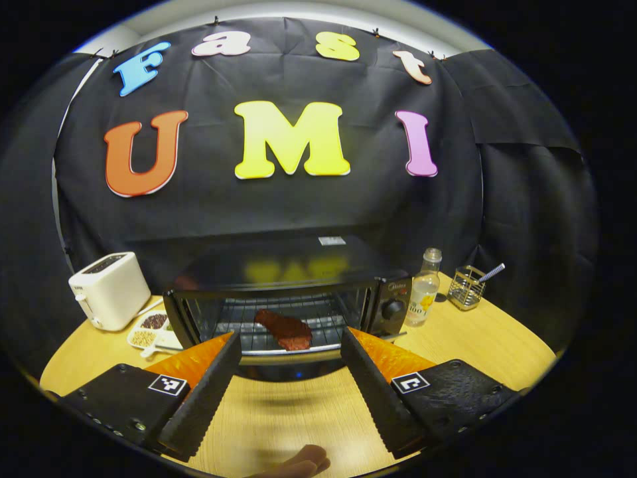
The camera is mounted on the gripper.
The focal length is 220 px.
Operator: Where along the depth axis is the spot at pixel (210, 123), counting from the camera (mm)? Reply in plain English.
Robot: The distance between the lens and the spot at pixel (210, 123) is 465 millimetres.
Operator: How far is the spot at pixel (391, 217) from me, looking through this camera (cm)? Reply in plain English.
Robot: From the viewpoint of this photo, the spot at pixel (391, 217) is 64.8 centimetres away.
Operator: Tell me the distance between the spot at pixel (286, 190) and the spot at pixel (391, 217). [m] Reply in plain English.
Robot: The real-world distance between the spot at pixel (286, 190) and the spot at pixel (391, 217) is approximately 0.336 metres.
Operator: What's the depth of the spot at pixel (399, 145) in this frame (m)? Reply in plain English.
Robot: The spot at pixel (399, 145) has a depth from the camera of 0.605 metres.
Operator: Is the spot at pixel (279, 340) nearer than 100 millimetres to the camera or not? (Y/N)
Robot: N.
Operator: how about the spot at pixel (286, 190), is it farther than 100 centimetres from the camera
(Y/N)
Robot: N.
